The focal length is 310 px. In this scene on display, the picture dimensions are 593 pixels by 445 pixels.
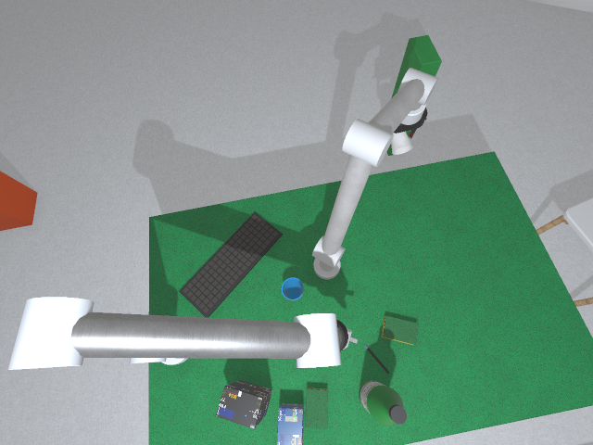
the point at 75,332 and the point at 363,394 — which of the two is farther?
the point at 363,394

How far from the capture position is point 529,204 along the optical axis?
1.930 m

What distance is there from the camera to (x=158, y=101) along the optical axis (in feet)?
7.979

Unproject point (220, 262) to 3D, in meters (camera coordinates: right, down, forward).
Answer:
(-0.248, 0.132, 1.023)

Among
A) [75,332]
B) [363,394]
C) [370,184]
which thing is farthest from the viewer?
[370,184]

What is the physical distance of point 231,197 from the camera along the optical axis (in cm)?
206.5

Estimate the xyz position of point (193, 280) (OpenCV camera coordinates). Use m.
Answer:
(-0.333, 0.187, 1.005)

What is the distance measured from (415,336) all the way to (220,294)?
0.594m

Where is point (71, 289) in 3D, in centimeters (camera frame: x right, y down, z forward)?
(-135.6, 40.5, 188.2)

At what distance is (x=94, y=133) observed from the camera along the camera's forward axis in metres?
2.342

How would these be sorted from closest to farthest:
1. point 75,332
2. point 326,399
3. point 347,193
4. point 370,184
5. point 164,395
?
point 75,332 < point 347,193 < point 326,399 < point 164,395 < point 370,184

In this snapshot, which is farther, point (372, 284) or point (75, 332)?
point (372, 284)

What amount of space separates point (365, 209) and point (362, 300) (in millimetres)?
312

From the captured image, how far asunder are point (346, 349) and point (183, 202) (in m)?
1.546

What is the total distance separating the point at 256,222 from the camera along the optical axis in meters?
1.075

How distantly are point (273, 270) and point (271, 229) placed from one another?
0.138m

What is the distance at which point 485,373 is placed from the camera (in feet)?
2.863

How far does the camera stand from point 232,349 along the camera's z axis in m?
0.507

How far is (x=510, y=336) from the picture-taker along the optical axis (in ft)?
2.971

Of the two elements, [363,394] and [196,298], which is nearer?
[363,394]

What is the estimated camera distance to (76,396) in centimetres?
165.4

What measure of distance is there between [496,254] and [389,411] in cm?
66.2

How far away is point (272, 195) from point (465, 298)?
71.0 cm
